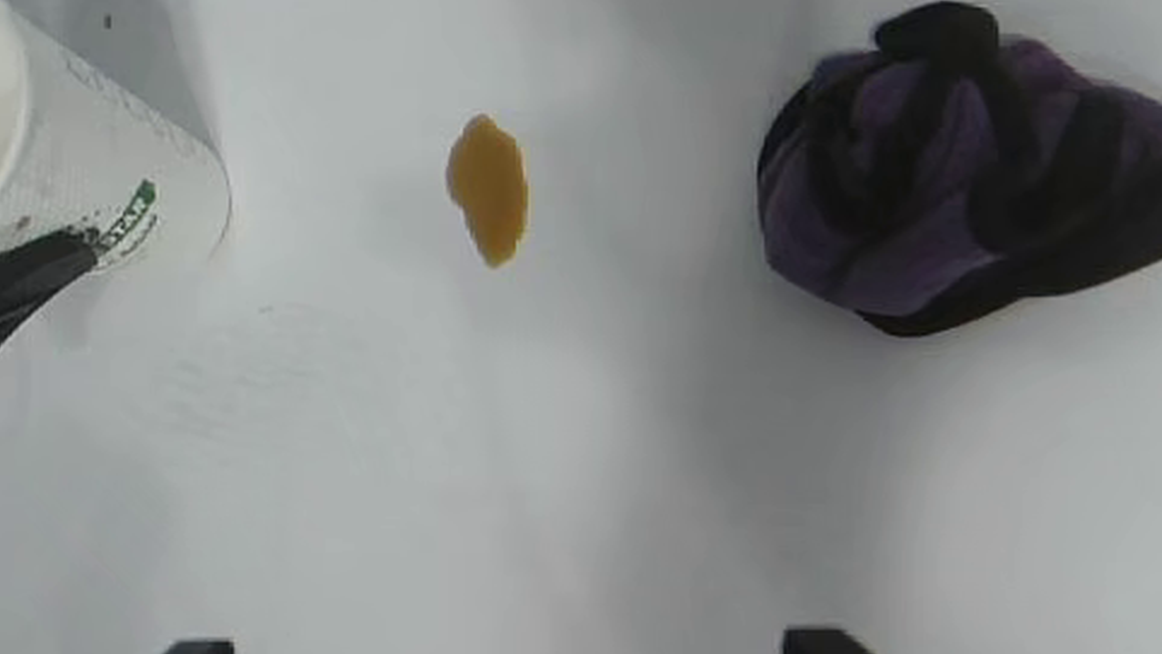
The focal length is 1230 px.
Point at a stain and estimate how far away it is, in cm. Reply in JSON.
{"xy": [485, 172], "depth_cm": 37.8}
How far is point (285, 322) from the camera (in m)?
0.43
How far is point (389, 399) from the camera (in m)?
0.41
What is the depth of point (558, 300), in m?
0.37
